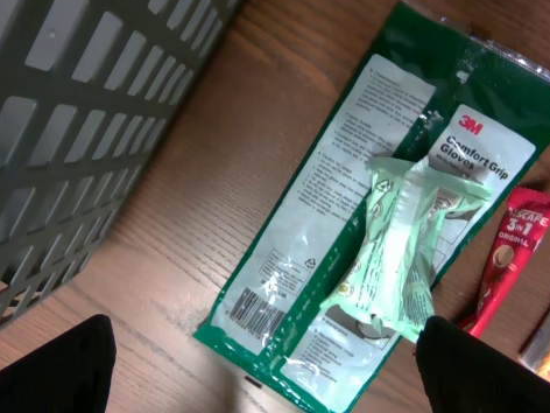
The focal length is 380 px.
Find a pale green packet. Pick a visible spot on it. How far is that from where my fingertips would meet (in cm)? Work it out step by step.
Where the fingertips would meet: at (258, 337), depth ~ 9.5 cm
Pale green packet: at (382, 294), depth ~ 24.2 cm
Forward = object depth - fingertip depth = 24.2 - 9.5 = 14.7 cm
Right of the fingertips ~ 7.8 cm
Down from the fingertips ~ 2.4 cm
Straight-line distance = sqrt(forward**2 + right**2 + down**2) = sqrt(14.7**2 + 7.8**2 + 2.4**2) = 16.8 cm
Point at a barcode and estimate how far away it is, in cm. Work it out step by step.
Position in the image: (258, 317)
Edges: (237, 303), (275, 329)
Apparent span = sqrt((275 - 237)**2 + (329 - 303)**2) = 46 px
Actual span ~ 3.6 cm
Distance = focal length * actual span / apparent span = 380 * 3.6 / 46 = 29.7 cm
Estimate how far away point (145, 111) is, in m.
0.208
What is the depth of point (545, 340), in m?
0.263
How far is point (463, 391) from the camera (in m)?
0.076
